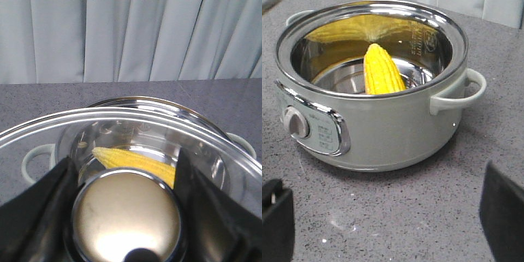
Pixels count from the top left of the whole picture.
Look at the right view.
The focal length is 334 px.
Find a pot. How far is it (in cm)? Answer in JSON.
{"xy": [380, 130], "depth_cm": 35.5}
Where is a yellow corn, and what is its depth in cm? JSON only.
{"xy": [382, 71], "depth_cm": 43.7}
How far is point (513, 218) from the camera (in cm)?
9.1
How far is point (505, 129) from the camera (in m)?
0.482
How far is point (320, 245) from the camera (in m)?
0.358
